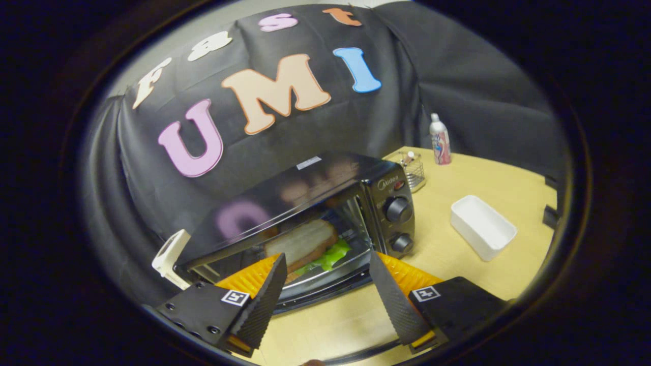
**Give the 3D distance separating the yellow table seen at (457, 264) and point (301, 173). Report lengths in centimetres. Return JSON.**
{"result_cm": 32.2}

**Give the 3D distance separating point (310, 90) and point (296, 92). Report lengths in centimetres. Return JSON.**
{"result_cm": 5.8}

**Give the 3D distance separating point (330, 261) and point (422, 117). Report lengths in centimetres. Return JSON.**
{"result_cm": 100.5}

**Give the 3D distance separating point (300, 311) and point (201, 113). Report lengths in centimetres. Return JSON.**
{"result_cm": 74.5}

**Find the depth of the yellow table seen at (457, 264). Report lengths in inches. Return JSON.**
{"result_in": 7.3}

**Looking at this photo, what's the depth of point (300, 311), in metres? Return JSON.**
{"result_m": 0.216}

